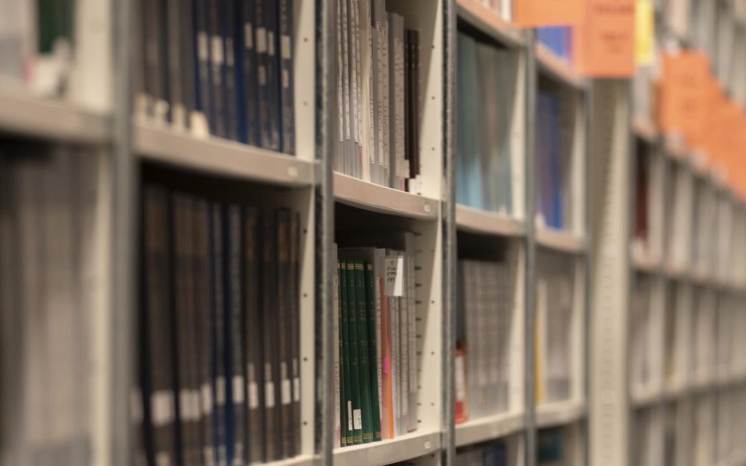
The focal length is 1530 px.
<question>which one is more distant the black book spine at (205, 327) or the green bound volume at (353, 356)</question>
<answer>green bound volume</answer>
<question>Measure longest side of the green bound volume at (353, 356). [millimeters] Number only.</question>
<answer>257</answer>
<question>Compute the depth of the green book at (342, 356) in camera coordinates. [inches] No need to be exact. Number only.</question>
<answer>83</answer>
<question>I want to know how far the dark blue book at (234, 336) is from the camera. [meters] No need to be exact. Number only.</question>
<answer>1.79</answer>
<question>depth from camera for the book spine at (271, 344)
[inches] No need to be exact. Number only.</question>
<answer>74</answer>
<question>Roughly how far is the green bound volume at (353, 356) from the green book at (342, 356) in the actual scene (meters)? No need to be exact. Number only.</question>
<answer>0.03</answer>
